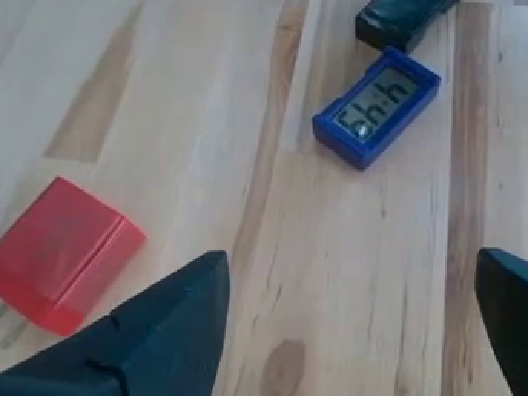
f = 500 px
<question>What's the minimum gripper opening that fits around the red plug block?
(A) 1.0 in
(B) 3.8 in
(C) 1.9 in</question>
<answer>C</answer>
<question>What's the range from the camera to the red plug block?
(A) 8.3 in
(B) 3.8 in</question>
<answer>A</answer>
